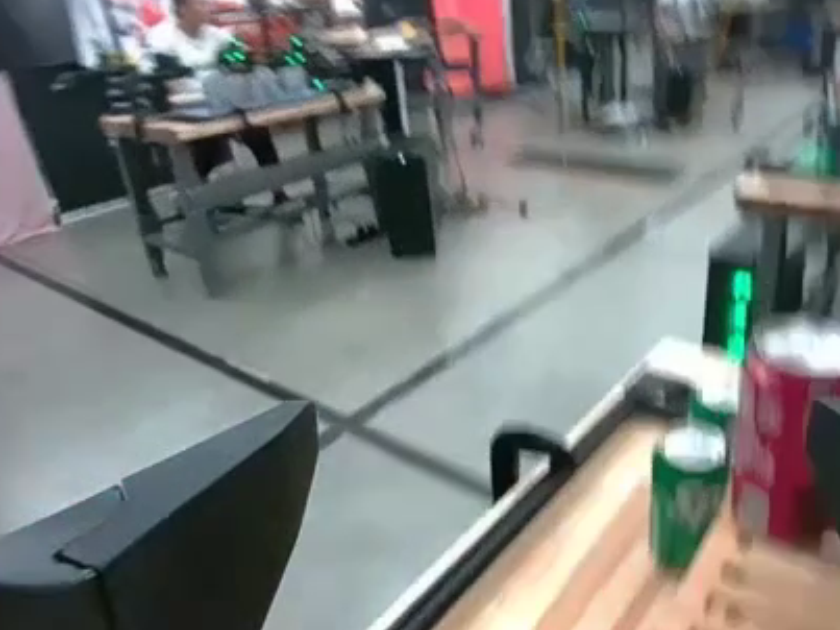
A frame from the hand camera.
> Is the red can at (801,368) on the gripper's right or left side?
right
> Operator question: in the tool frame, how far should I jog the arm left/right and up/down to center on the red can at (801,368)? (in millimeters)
right by 145 mm, down by 93 mm
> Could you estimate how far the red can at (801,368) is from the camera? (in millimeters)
about 355 mm
